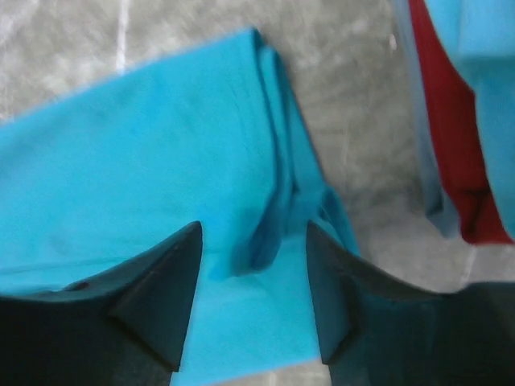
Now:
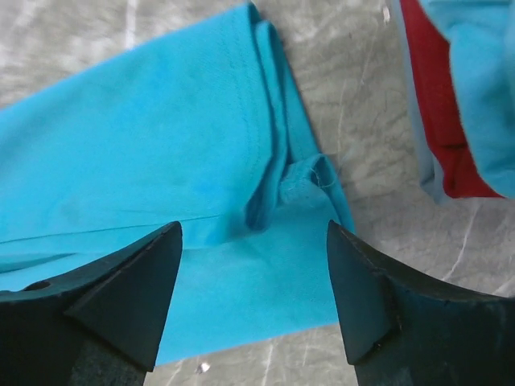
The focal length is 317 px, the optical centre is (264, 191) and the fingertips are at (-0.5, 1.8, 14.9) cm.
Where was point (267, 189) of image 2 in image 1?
[271, 221]
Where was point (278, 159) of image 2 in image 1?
[282, 190]
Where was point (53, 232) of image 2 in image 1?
[41, 262]
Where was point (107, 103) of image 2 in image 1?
[98, 129]
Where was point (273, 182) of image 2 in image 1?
[277, 214]
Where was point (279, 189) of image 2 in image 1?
[285, 222]
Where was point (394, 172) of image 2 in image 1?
[399, 201]
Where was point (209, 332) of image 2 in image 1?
[210, 364]
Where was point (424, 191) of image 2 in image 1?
[430, 223]
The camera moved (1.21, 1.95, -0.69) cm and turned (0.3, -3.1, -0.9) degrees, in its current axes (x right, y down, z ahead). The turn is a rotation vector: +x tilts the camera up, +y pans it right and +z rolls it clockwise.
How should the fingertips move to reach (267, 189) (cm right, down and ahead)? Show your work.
Same point in image 1: (271, 221)
Lens distortion: small
Without the rotation = (271, 221) rotated by (-0.3, 3.1, 0.9) degrees = (288, 223)
Shift in y = 223 - 189 = 34 px
Pixels from centre = 223 - 191 = 32 px
Depth = (focal length × move down - pixels from centre × move ahead) / shift = (317 × 1.95 - 32 × (-0.69)) / 34 = (618.15 - (-22.08)) / 34 = 640.23 / 34 = 18.8 cm
Right of the camera = (x - centre x) × depth / focal length = (267 - 264) × 18.8 / 317 = 0.2 cm
Down from the camera = (y - centre y) × depth / focal length = (189 - 191) × 18.8 / 317 = -0.1 cm
From the fingertips = (right, down, depth) - fingertips = (0.2, -0.1, 18.8) - (-0.5, 1.8, 14.9) = (0.7, -1.9, 3.9) cm
Would the fingertips close on that exact spot? no
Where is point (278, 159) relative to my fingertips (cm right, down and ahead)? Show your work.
Same point in image 1: (282, 190)
Lens distortion: small
Without the rotation = (282, 190) rotated by (-0.3, 3.1, 0.9) degrees = (299, 192)
Shift in y = 192 - 159 = 33 px
Pixels from centre = 192 - 191 = 1 px
Depth = (focal length × move down - pixels from centre × move ahead) / shift = (317 × 1.95 - 1 × (-0.69)) / 33 = (618.15 - (-0.69)) / 33 = 618.84 / 33 = 18.8 cm
Right of the camera = (x - centre x) × depth / focal length = (278 - 264) × 18.8 / 317 = 0.8 cm
Down from the camera = (y - centre y) × depth / focal length = (159 - 191) × 18.8 / 317 = -1.9 cm
From the fingertips = (right, down, depth) - fingertips = (0.8, -1.9, 18.8) - (-0.5, 1.8, 14.9) = (1.3, -3.7, 3.9) cm
Would the fingertips close on that exact spot? no
